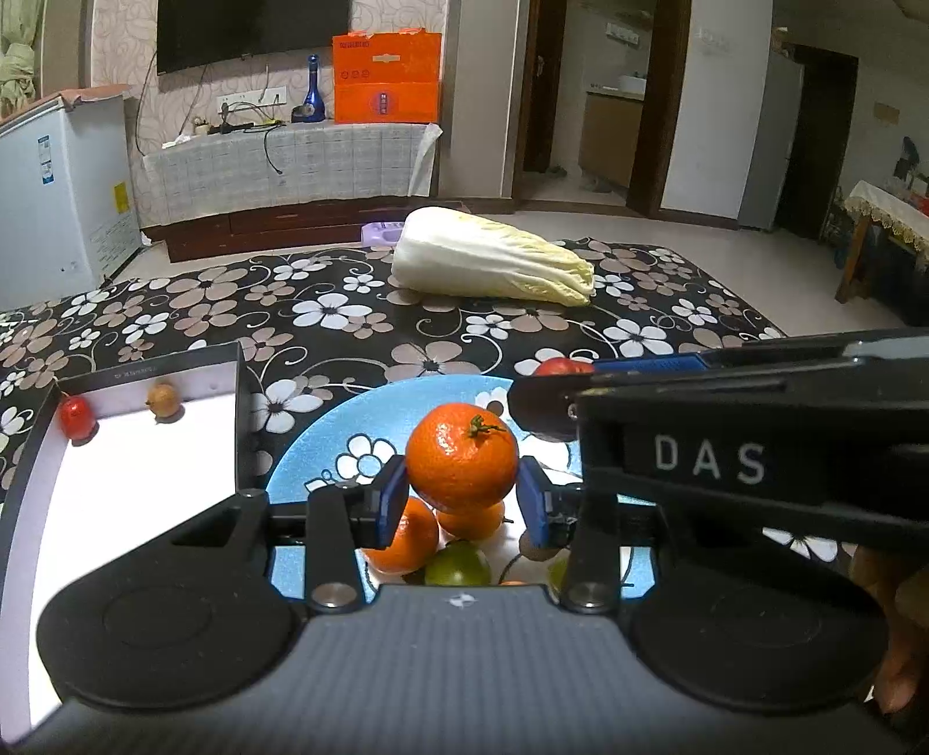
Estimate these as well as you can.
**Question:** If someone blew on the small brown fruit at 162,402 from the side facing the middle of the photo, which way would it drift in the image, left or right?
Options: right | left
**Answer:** left

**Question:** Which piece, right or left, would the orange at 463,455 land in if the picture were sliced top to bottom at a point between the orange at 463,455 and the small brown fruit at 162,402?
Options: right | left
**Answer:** right

